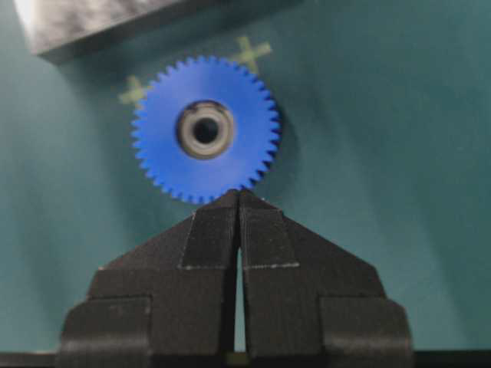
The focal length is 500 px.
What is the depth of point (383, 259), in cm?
28.8
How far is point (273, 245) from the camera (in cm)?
10.4
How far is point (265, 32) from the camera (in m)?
0.30
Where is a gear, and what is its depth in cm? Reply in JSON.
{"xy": [207, 124], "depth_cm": 29.1}
